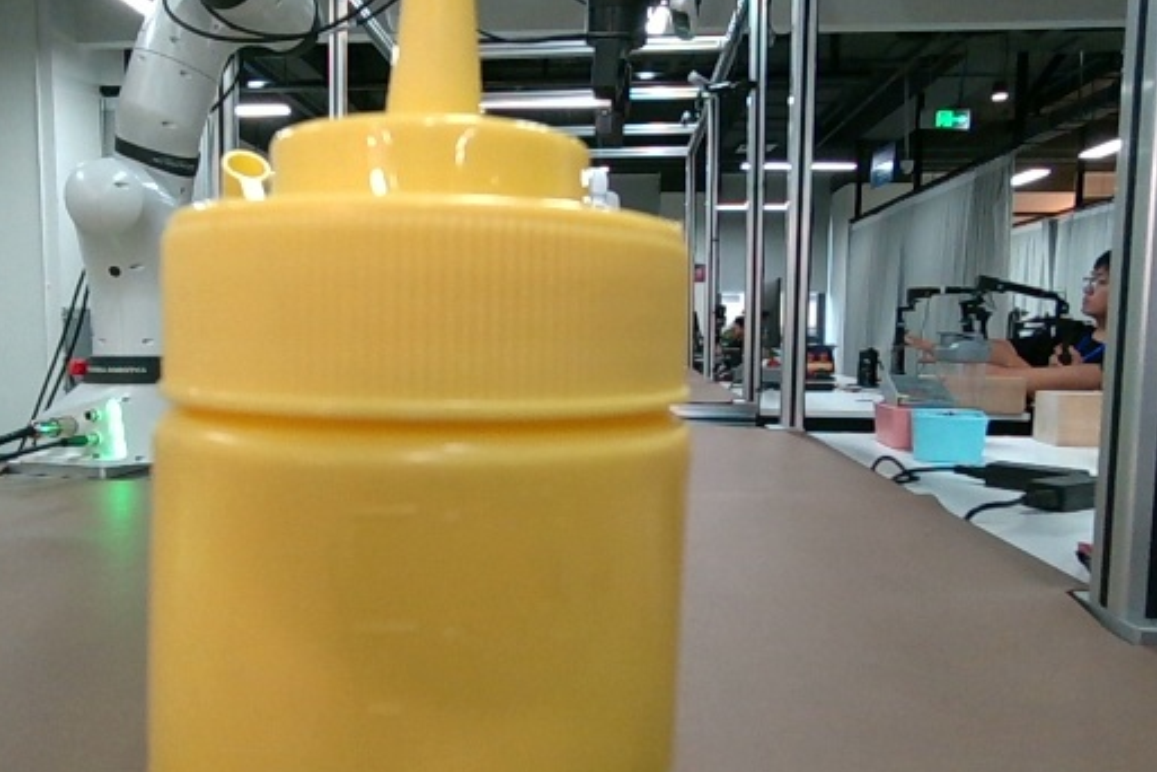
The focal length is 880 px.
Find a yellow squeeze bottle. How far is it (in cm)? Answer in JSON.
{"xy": [418, 540], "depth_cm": 7.8}
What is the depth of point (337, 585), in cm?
7.9
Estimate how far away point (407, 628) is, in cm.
7.9
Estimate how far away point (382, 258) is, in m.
0.08
